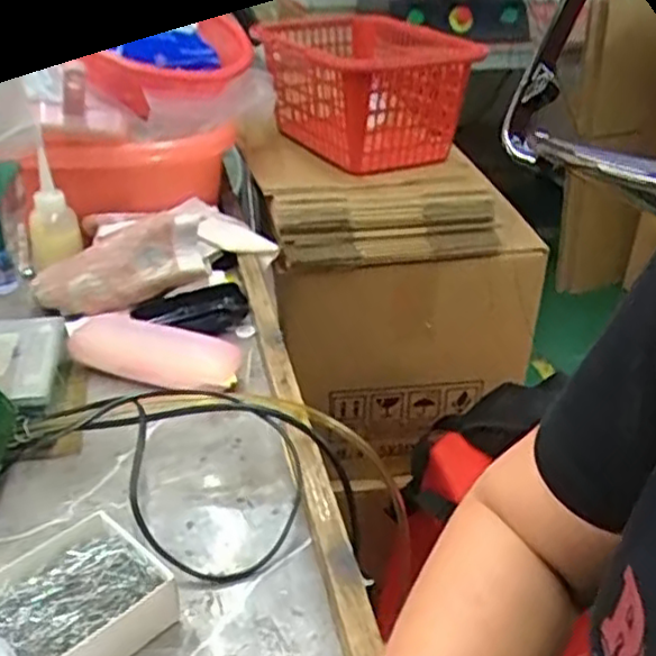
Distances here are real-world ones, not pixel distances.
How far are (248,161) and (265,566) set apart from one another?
53.8cm

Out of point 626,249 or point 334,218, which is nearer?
point 334,218

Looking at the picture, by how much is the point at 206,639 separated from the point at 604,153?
177.5 cm

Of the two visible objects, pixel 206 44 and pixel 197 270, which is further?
pixel 206 44

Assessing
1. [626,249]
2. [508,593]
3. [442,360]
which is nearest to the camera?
[508,593]

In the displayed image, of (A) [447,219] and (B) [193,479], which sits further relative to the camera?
(A) [447,219]

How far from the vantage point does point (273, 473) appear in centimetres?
57.0

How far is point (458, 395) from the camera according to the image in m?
0.97

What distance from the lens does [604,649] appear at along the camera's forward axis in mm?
290

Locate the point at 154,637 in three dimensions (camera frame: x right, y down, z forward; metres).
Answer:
(-0.101, 0.180, 0.432)

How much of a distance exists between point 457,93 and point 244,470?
22.86 inches

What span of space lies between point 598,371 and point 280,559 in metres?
0.25

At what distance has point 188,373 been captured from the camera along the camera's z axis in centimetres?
65.8

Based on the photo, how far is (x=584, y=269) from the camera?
6.648 feet

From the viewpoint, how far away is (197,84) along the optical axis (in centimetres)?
85.2

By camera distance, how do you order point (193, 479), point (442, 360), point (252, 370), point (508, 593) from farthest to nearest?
1. point (442, 360)
2. point (252, 370)
3. point (193, 479)
4. point (508, 593)

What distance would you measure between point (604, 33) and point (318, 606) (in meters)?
1.82

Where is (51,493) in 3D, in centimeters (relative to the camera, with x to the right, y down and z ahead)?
(-19.9, 11.9, 53.5)

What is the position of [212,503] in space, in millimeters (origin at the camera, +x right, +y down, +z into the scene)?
(-82, 126, 537)

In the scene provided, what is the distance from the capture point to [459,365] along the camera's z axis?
3.107 feet

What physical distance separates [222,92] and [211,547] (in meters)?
0.56

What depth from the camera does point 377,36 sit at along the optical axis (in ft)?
3.60

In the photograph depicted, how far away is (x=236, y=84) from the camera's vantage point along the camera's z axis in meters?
0.89
